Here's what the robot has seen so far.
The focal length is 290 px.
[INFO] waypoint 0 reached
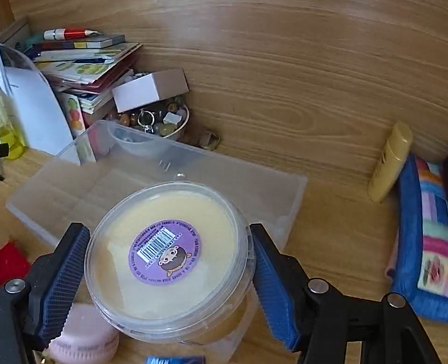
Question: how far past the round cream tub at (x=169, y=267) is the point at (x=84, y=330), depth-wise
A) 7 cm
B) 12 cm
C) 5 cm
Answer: A

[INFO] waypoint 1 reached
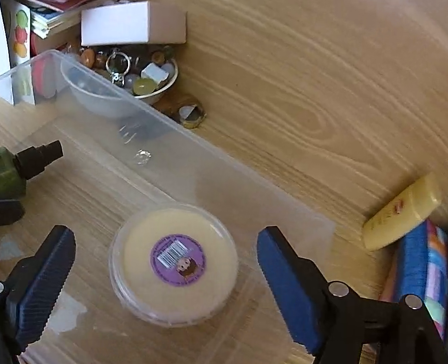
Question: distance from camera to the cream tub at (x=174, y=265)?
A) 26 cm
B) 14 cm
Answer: B

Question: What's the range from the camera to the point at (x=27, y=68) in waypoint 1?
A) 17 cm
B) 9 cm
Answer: A

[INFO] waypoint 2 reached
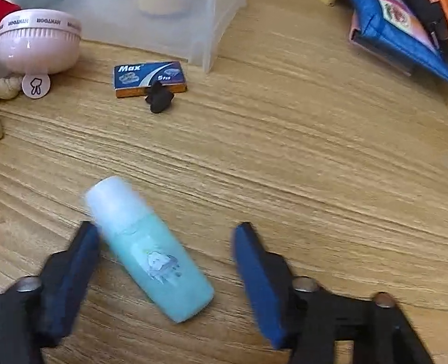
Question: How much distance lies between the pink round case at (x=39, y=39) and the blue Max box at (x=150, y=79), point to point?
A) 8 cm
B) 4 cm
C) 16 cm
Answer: A

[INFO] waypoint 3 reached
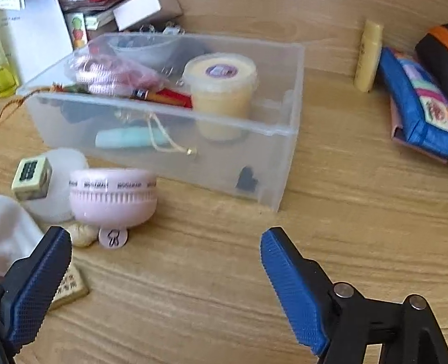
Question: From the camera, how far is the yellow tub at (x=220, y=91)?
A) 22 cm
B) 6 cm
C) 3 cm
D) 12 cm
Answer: A

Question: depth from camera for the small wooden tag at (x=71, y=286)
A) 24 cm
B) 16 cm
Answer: B

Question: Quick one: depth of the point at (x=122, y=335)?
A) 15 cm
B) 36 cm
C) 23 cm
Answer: A

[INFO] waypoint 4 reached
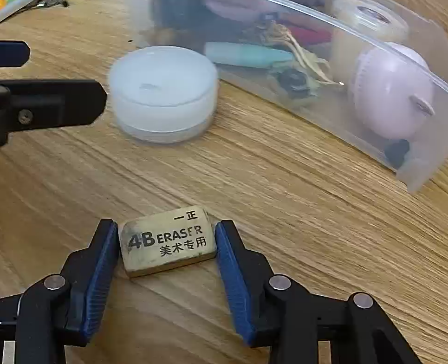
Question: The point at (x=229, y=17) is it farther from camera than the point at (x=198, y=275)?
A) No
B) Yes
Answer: B

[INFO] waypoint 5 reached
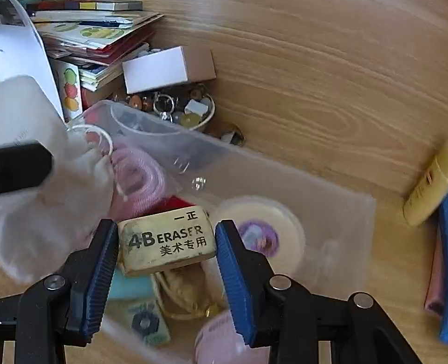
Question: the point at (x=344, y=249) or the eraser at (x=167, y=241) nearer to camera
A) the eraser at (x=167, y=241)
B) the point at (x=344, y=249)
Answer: A

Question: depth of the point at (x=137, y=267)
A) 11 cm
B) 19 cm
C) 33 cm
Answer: A

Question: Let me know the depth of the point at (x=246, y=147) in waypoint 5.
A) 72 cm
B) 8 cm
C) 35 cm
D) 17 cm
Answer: C

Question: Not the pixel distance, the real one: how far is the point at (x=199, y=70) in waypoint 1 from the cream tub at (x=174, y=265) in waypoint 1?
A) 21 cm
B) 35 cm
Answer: A

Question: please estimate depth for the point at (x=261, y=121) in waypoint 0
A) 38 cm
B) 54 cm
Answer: A

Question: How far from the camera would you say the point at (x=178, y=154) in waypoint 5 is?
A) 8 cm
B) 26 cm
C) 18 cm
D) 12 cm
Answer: B

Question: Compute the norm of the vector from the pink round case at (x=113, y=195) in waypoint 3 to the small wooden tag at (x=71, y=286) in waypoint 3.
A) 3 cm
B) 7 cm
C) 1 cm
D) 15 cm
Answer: B

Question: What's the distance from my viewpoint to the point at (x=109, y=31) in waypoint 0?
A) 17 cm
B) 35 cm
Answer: B

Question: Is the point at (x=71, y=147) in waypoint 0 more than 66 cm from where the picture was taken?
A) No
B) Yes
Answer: A

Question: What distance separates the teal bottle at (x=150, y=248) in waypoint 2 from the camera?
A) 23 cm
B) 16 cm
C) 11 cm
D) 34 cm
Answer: C

